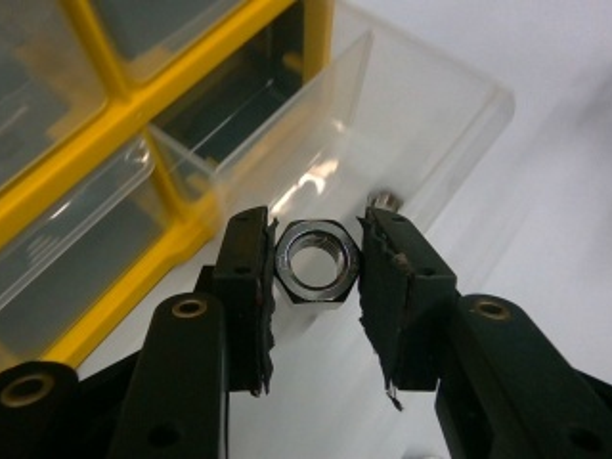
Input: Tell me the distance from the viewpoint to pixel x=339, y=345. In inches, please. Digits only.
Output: 9.2
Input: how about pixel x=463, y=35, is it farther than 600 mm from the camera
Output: no
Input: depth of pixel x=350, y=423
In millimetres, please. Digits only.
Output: 215
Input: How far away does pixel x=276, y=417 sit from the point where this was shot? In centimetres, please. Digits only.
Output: 21.4
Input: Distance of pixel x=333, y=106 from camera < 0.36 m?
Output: yes
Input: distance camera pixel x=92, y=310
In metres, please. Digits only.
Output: 0.215
